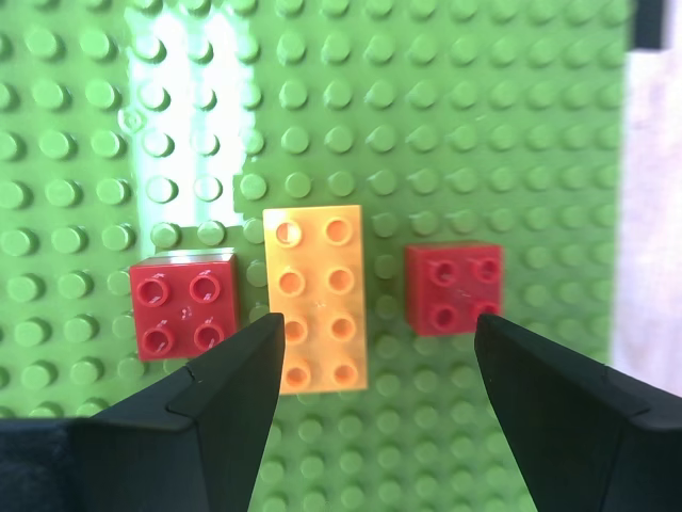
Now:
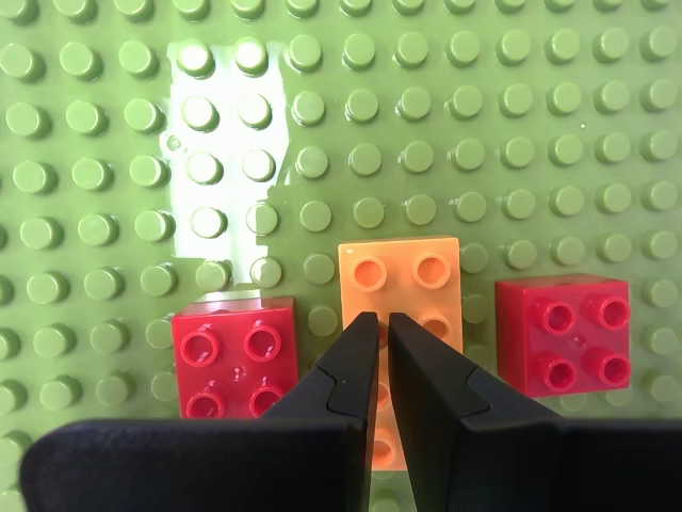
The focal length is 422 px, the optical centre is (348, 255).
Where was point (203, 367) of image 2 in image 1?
[155, 307]
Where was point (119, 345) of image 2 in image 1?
[84, 291]
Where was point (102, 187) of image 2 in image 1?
[67, 156]
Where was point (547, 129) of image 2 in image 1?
[448, 120]
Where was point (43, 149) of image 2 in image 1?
[12, 121]
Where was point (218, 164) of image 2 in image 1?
[170, 140]
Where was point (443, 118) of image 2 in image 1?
[362, 108]
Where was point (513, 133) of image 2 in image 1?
[420, 122]
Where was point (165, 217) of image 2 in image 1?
[124, 184]
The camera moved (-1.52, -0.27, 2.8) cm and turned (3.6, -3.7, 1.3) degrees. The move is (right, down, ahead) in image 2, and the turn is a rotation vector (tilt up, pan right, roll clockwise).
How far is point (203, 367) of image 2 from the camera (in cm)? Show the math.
In image 1: (155, 307)
Lens distortion: small
With the camera's turn undone = (155, 307) rotated by (-3.6, 3.7, -1.3) degrees = (187, 336)
Disparity in y = 336 - 367 = -31 px
Pixels from centre = 336 - 255 = 81 px
Depth = (focal length * move down - pixels from centre * move ahead) / disparity = (422 * (-0.27) - 81 * 2.8) / (-31) = (-113.94 - 226.8) / (-31) = -340.74 / (-31) = 11.0 cm
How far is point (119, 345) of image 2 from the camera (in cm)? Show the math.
In image 1: (84, 291)
Lens distortion: small
With the camera's turn undone = (84, 291) rotated by (-3.6, 3.7, -1.3) degrees = (120, 322)
Disparity in y = 322 - 345 = -23 px
Pixels from centre = 322 - 255 = 67 px
Depth = (focal length * move down - pixels from centre * move ahead) / disparity = (422 * (-0.27) - 67 * 2.8) / (-23) = (-113.94 - 187.6) / (-23) = -301.54 / (-23) = 13.1 cm
